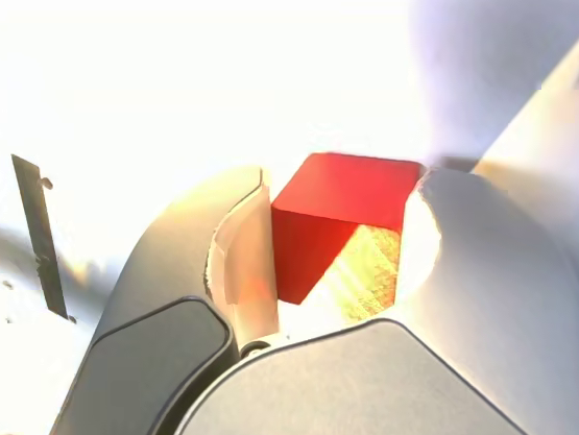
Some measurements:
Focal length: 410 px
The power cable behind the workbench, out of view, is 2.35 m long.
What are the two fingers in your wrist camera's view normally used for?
Gripping and holding objects

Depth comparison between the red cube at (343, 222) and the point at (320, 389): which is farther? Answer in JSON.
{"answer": "red cube at (343, 222)"}

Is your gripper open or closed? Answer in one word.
Open

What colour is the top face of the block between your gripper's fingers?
Red

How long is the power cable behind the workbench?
2.35 m

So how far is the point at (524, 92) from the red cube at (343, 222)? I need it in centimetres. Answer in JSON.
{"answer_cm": 6.6}

